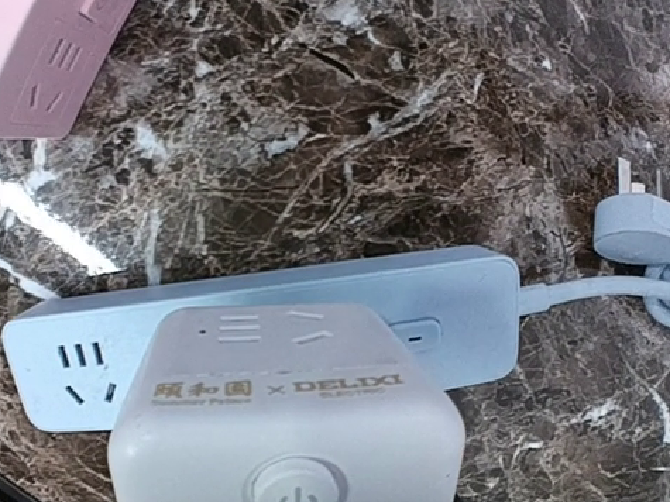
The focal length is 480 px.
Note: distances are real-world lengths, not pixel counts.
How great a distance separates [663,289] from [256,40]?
0.177 metres

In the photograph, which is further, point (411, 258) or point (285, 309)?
point (411, 258)

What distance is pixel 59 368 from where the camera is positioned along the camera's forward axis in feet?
0.450

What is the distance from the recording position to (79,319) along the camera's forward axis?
0.135m

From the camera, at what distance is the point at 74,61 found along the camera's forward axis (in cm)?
12.2

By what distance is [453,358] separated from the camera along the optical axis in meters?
0.152

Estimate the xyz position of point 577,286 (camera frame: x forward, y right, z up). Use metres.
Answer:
(0.165, 0.091, -0.012)

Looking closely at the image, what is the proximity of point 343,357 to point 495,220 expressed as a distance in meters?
0.110

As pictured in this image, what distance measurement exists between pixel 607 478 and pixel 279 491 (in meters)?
0.230

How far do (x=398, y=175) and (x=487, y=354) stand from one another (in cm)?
6.8

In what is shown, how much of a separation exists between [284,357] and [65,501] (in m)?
0.175

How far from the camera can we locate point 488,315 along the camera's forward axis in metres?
0.151

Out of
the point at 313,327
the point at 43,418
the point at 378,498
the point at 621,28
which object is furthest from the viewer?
the point at 621,28

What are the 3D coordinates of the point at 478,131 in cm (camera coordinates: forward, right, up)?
(16.6, 5.2, 4.3)

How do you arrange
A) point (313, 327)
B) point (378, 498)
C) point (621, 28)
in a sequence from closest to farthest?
point (378, 498) → point (313, 327) → point (621, 28)

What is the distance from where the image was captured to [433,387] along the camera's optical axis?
76 millimetres

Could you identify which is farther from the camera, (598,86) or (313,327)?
(598,86)

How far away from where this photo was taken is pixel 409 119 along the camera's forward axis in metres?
0.162

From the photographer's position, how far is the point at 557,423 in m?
0.198

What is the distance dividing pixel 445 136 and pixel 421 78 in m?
0.022

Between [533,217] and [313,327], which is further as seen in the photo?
[533,217]

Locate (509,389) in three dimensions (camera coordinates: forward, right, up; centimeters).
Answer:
(19.0, 7.5, -5.7)

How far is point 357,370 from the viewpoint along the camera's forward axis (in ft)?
0.261
